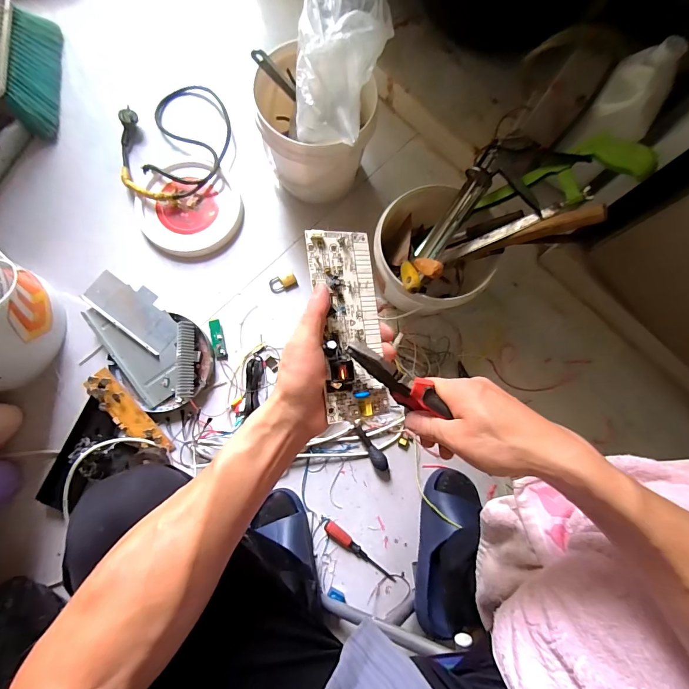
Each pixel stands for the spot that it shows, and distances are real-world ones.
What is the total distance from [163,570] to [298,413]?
5.88 inches

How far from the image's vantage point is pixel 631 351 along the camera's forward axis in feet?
2.529

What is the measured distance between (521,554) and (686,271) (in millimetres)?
571

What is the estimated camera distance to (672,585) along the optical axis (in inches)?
9.64

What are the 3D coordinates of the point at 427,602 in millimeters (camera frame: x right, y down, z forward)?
(144, 449, 632)

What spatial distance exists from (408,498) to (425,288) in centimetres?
44.6

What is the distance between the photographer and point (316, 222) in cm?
84.7

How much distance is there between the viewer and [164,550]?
27.0cm

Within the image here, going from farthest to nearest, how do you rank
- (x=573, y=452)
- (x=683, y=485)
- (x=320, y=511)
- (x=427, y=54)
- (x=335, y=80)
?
(x=427, y=54), (x=320, y=511), (x=335, y=80), (x=683, y=485), (x=573, y=452)

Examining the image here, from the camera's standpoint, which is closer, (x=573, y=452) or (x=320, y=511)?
(x=573, y=452)

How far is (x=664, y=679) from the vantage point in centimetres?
27.4

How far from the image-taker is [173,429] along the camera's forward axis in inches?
28.96

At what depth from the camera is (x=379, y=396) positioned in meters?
0.371

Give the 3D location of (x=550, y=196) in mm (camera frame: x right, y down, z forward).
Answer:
(387, -279, 683)

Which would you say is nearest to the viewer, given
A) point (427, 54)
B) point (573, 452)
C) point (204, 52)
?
point (573, 452)

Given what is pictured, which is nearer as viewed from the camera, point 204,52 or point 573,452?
point 573,452

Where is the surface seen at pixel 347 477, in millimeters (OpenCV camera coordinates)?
(5, 271, 741)

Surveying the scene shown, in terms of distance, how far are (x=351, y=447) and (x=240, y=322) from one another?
35.5cm

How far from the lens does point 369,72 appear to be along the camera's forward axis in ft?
2.053

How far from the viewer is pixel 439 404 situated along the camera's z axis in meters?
0.324

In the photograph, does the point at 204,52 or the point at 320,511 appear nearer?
the point at 320,511

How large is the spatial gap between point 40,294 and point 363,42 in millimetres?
752

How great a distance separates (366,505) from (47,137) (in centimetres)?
107.4
